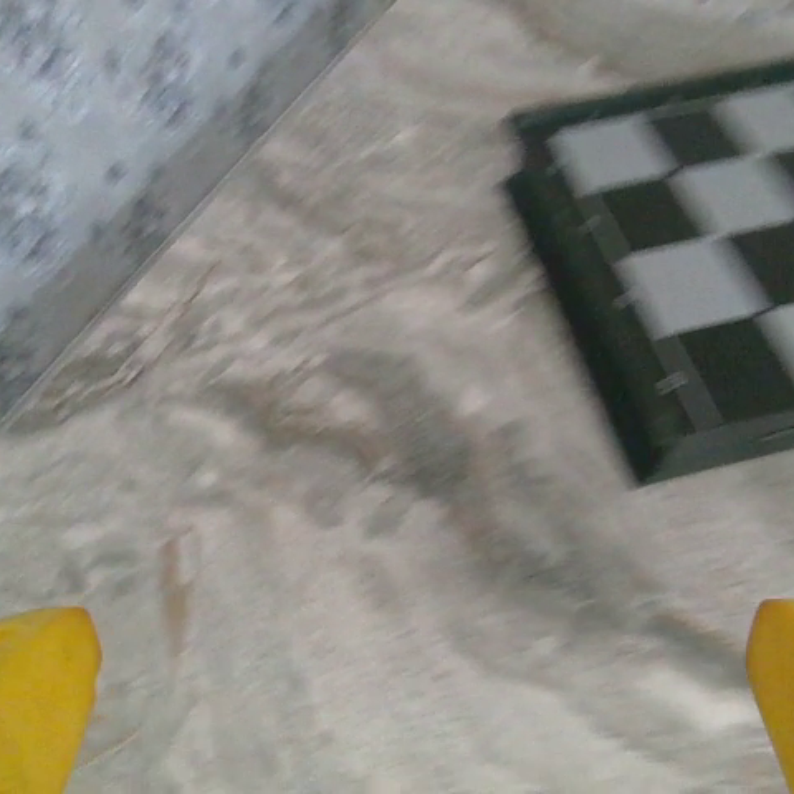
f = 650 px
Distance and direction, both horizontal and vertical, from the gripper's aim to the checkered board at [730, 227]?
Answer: Right: 12.7 centimeters; up: 2.1 centimeters
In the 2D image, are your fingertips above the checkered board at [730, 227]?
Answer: No
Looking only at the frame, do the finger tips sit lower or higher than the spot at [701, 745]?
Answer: Higher
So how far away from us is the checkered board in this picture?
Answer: 26.4 centimeters
